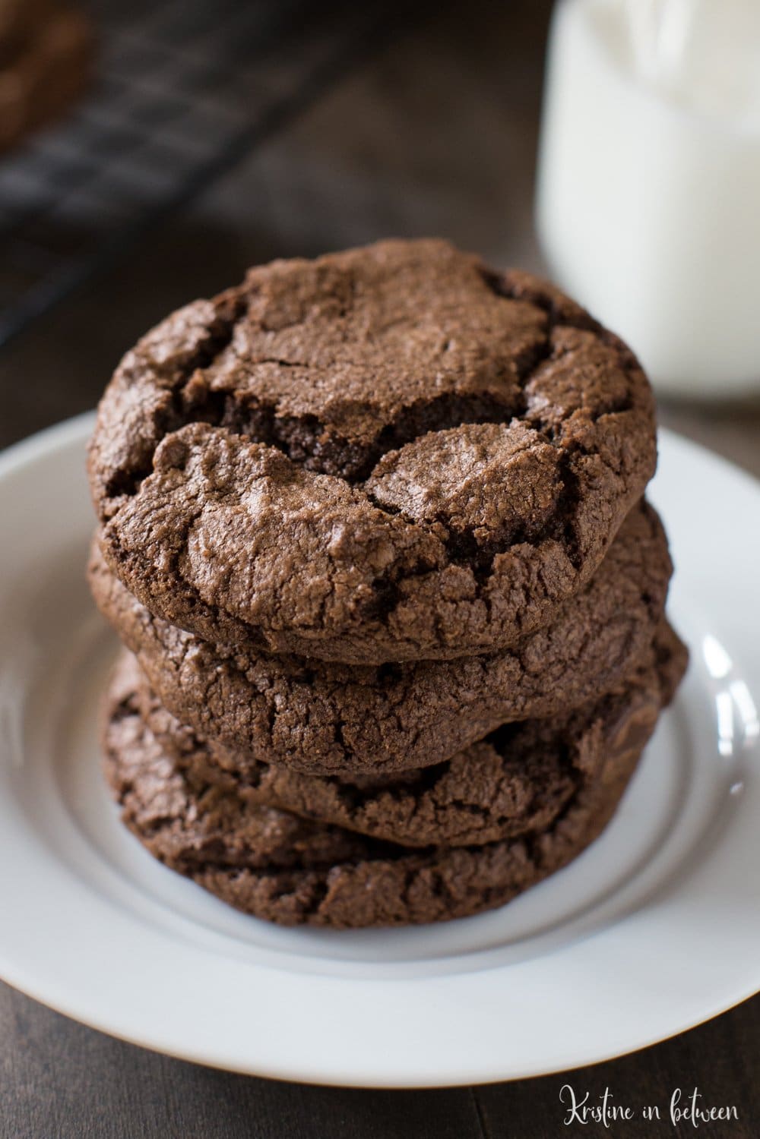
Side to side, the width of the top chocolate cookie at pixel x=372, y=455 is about 8.4 cm.
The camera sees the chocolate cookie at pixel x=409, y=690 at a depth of 25.2 cm.
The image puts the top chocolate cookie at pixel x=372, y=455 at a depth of 25.5 cm.
